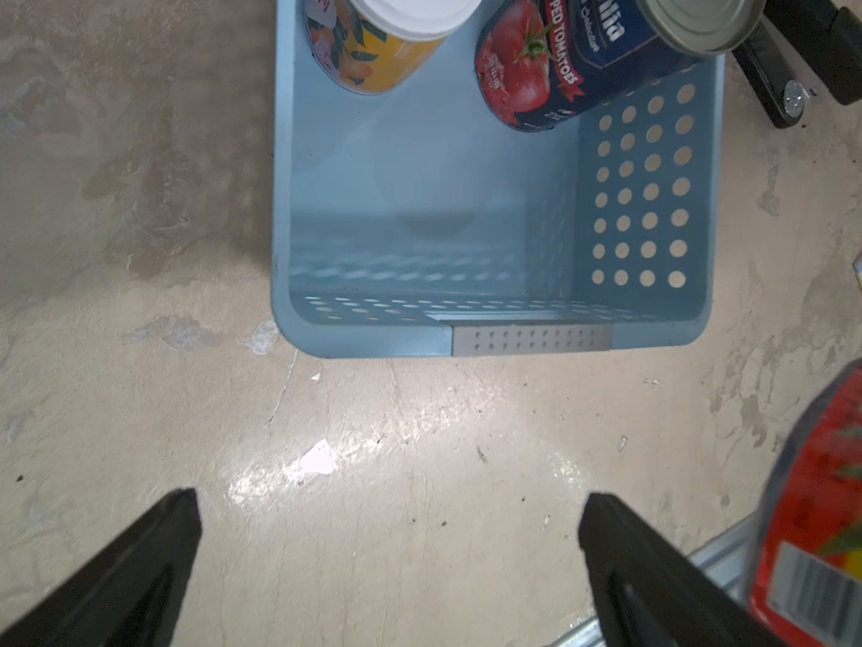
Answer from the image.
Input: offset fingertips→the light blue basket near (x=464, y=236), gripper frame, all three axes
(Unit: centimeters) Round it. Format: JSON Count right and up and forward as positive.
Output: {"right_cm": 4, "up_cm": 0, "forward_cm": 17}
